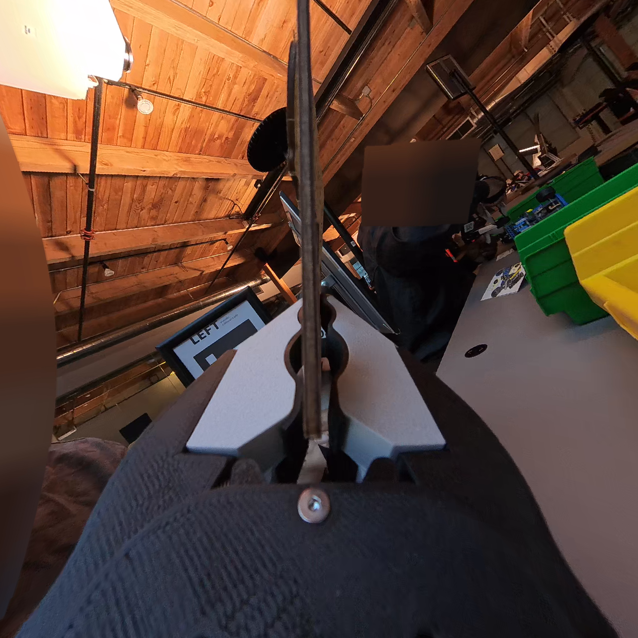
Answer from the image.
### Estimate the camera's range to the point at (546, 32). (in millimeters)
4599

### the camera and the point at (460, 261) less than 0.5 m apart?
No

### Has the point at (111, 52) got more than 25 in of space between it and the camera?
Yes

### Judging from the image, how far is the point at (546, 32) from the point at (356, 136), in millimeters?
3775

